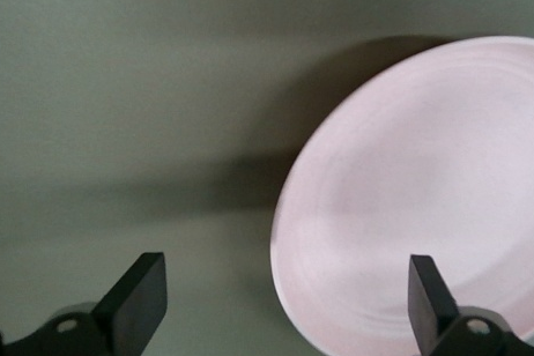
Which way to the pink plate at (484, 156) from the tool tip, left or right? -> Hmm, right.
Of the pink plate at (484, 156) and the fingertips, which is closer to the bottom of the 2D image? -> The fingertips are nearer the bottom of the 2D image than the pink plate at (484, 156).
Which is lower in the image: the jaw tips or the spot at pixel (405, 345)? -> The spot at pixel (405, 345) is lower in the image.
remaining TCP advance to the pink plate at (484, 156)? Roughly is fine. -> The pink plate at (484, 156): 9 centimetres.
